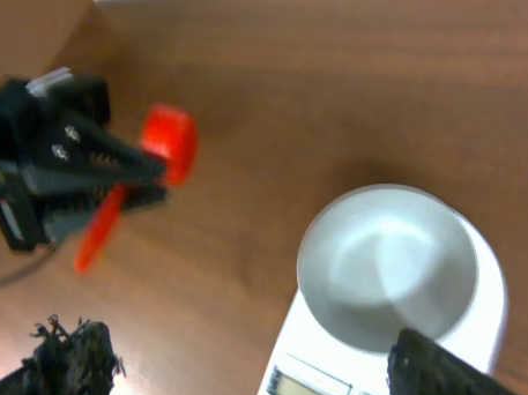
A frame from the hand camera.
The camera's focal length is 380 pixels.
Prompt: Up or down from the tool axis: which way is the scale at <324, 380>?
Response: Down

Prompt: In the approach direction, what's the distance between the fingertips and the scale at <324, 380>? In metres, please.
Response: Approx. 0.146 metres

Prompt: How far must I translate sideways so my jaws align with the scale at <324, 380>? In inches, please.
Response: Right 2.2 inches

